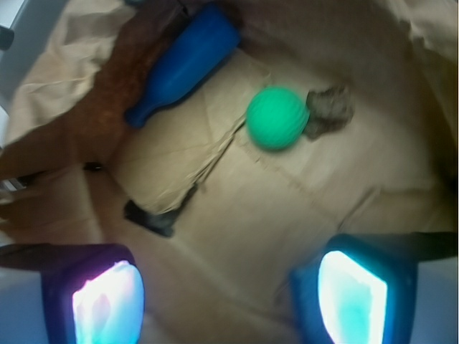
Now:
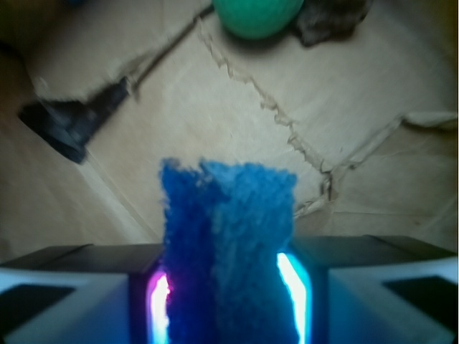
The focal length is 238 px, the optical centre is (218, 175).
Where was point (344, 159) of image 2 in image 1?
[350, 211]
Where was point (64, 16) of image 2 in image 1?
[132, 135]
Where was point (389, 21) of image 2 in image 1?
[367, 111]
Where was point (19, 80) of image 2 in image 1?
[111, 187]
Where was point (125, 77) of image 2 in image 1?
[196, 180]
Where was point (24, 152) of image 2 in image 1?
[137, 241]
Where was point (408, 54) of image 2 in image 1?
[383, 133]
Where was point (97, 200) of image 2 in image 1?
[190, 261]
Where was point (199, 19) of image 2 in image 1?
[236, 133]
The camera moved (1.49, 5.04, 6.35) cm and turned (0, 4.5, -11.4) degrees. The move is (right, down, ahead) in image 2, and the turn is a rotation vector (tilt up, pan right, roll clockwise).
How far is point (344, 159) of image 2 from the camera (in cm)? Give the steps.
Same point in image 1: (350, 211)
Lens distortion: small
With the camera's turn undone = (350, 211) rotated by (0, -4.5, 11.4) degrees = (317, 232)
Disparity in y = 232 - 159 = 73 px
Pixels from centre = 232 - 175 = 57 px
Depth = (focal length × move down - pixels from centre × move ahead) / disparity = (238 × 5.04 - 57 × 6.35) / 73 = (1199.52 - 361.95) / 73 = 837.57 / 73 = 11.5 cm
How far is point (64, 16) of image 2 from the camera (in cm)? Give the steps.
Same point in image 1: (132, 135)
Lens distortion: too large to triangulate
Estimated depth ≈ 13.9 cm
